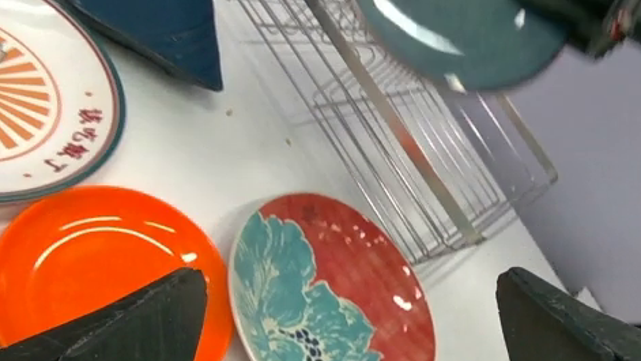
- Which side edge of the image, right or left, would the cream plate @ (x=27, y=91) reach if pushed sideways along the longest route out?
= right
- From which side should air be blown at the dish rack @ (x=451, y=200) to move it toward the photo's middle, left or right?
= right
